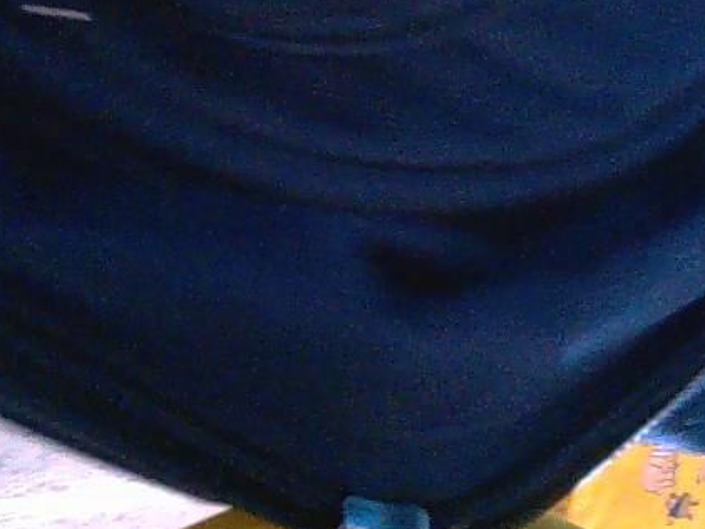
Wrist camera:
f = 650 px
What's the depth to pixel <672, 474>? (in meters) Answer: 0.267 meters
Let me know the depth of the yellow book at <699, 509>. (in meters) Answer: 0.282 meters
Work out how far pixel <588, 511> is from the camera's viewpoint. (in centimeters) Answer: 24.7 centimeters
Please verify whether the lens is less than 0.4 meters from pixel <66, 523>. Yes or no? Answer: Yes
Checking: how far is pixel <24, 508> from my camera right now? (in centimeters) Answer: 16.2 centimeters
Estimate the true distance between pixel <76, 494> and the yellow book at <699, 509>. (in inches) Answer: 10.1 inches
